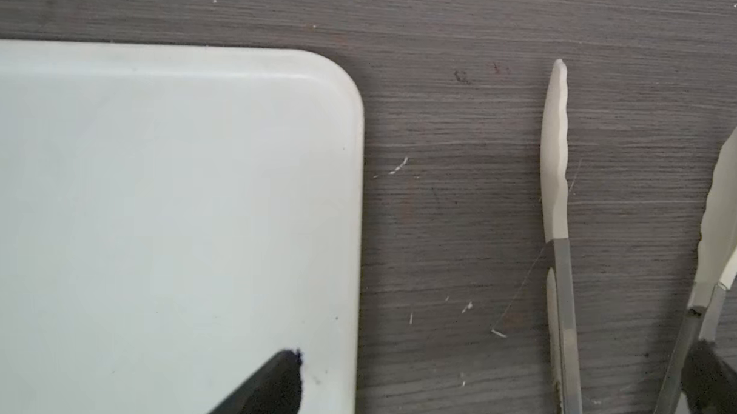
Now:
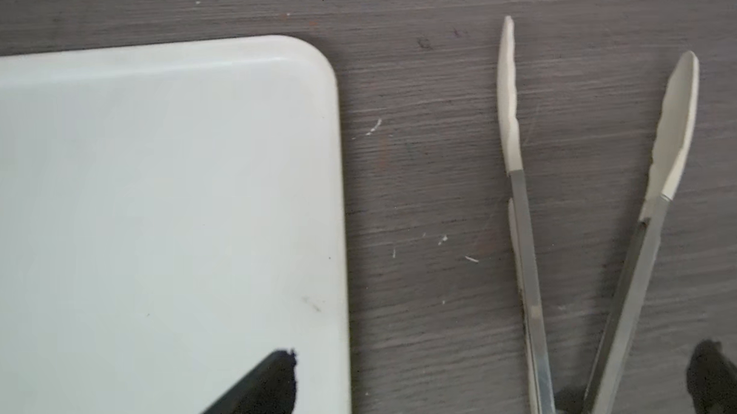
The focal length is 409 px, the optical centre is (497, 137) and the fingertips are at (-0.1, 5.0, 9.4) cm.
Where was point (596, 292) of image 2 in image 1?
[636, 385]
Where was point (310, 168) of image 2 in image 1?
[325, 207]
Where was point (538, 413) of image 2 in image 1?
out of view
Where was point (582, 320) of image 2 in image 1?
out of view
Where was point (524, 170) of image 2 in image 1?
[569, 236]
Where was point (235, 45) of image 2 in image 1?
[254, 56]
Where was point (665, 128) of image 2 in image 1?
[716, 201]
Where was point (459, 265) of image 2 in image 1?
[484, 339]
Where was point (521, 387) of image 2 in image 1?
out of view
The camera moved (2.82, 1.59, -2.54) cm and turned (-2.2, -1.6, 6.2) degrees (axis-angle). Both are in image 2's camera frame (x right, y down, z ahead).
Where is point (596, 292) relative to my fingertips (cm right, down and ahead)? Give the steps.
In image 1: (636, 385)
Lens distortion: small
With the camera's turn undone = (636, 385) rotated by (2.2, 1.6, -6.2) degrees = (671, 350)
Parallax in x = 671 - 596 = 75 px
Pixels from centre = 671 - 497 = 174 px
Depth = (focal length · move right - pixels from centre · move ahead) / parallax = (409 · 2.82 - 174 · (-2.54)) / 75 = (1153.38 - (-441.96)) / 75 = 1595.34 / 75 = 21.3 cm
Right of the camera ≈ 5.2 cm
Down from the camera ≈ 7.6 cm
From the fingertips = (right, down, depth) - fingertips = (5.2, 7.6, 21.3) - (-0.1, 5.0, 9.4) = (5.3, 2.6, 11.9) cm
Between the fingers? no
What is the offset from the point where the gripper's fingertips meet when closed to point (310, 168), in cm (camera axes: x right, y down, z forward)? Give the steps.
In image 1: (325, 207)
Lens distortion: small
With the camera's turn undone = (325, 207) rotated by (2.2, 1.6, -6.2) degrees = (347, 207)
Parallax in y = 207 - 168 = 39 px
Pixels from centre = 207 - 137 = 70 px
Depth = (focal length · move down - pixels from centre · move ahead) / parallax = (409 · 1.59 - 70 · (-2.54)) / 39 = (650.31 - (-177.8)) / 39 = 828.11 / 39 = 21.2 cm
Right of the camera = (x - centre x) · depth / focal length = (310 - 497) · 21.2 / 409 = -9.7 cm
Down from the camera = (y - centre y) · depth / focal length = (168 - 137) · 21.2 / 409 = 1.6 cm
From the fingertips = (right, down, depth) - fingertips = (-9.7, 1.6, 21.2) - (-0.1, 5.0, 9.4) = (-9.6, -3.4, 11.8) cm
Between the fingers? no
